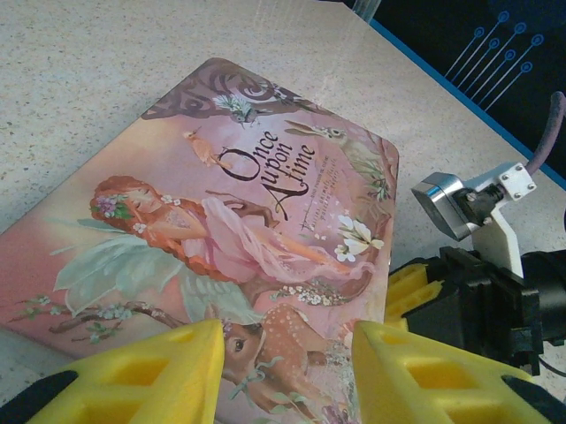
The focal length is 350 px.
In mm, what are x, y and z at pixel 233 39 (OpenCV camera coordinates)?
(-71, -248, 493)

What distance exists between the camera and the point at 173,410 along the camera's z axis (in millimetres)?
57

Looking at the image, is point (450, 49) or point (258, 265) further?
point (450, 49)

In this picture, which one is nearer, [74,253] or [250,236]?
[74,253]

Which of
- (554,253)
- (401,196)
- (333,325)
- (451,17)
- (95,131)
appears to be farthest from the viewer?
(451,17)

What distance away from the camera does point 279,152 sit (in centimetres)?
23.8

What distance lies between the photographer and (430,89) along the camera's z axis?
24.67 inches

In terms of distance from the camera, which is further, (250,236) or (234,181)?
(234,181)

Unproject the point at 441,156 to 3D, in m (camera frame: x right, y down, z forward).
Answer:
(0.226, -0.078, 0.488)

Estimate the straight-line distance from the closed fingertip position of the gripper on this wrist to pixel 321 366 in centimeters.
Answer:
7.8

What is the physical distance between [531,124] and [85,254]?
2.422 ft

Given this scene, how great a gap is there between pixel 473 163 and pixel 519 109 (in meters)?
0.23

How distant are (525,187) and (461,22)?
61.7cm

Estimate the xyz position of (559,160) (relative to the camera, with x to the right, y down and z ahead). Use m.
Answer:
(0.490, -0.091, 0.603)

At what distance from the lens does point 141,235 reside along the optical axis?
16.7cm

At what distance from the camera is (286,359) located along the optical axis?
0.16 m

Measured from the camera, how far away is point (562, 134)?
0.59 m

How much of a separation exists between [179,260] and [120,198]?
1.79 inches

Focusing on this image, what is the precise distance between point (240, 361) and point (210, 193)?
9.3 cm

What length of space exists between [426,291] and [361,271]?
0.06 metres

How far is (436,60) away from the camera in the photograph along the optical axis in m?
0.72

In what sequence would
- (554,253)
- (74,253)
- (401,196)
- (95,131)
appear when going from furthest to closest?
(401,196), (95,131), (554,253), (74,253)

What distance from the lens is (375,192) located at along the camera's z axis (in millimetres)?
248

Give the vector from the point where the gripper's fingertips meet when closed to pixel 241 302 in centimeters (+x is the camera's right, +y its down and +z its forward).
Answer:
(-2.1, 0.9, 7.1)

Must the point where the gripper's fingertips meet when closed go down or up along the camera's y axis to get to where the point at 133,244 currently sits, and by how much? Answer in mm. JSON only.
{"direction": "up", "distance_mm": 19}

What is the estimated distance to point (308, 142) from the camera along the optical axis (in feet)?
0.84

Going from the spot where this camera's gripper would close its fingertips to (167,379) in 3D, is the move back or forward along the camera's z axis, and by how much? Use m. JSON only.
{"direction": "back", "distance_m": 0.030}
